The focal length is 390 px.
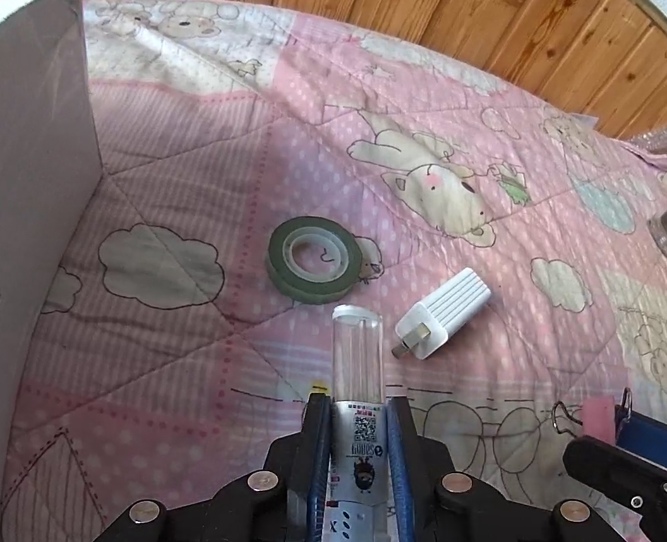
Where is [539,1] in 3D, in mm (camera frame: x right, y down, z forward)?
(237, -333, 338)

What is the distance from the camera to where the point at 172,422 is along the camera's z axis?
139 mm

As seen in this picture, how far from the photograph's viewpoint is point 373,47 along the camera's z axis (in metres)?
0.363

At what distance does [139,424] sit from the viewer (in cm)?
13.5

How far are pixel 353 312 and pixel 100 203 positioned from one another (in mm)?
153

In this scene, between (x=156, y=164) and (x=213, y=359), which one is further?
(x=156, y=164)

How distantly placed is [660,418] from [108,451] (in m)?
0.357

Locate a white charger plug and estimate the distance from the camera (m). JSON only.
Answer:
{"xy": [443, 313], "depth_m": 0.169}

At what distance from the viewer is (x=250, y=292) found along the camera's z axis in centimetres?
18.0

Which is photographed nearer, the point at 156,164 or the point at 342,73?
the point at 156,164

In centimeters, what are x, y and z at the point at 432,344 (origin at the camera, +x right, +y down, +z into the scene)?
(4.6, 3.4, 17.4)

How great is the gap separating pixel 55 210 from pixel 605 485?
0.257 metres

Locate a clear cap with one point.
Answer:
[358,387]

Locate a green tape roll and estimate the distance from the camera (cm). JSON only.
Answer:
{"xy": [315, 261], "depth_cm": 19.4}

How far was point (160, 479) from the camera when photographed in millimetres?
125

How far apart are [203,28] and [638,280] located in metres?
0.481

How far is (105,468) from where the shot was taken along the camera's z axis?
0.396ft

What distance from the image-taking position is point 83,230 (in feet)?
0.568

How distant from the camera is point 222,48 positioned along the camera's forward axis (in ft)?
0.965

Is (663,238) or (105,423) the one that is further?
(663,238)
